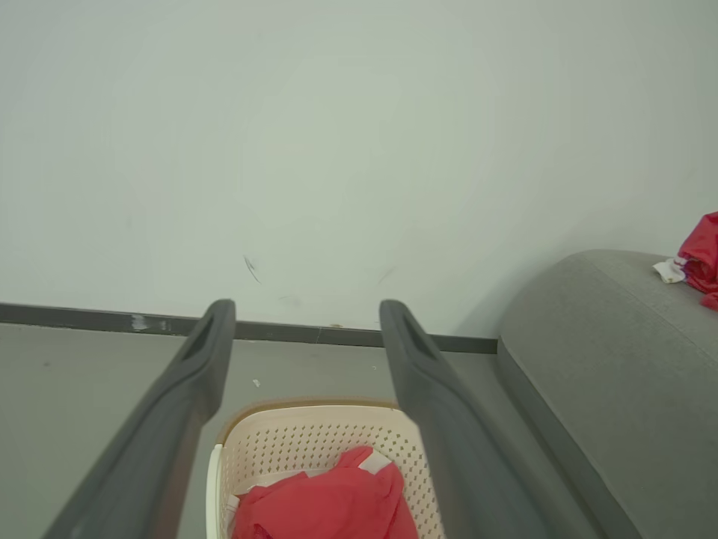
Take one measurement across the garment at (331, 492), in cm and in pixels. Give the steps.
Physical span ≈ 20.1 cm
Endpoints: (247, 492), (402, 492)
Span in pixels = 402 − 247 = 155 px
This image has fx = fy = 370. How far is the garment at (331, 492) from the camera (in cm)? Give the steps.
Distance from the camera = focal length × physical span ÷ span in pixels = 370 × 20.1 ÷ 155 = 48.0 cm
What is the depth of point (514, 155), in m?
0.580
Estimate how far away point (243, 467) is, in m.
0.477
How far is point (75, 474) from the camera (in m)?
0.476
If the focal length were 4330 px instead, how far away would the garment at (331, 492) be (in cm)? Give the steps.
Distance from the camera = focal length × physical span ÷ span in pixels = 4330 × 20.1 ÷ 155 = 561.5 cm
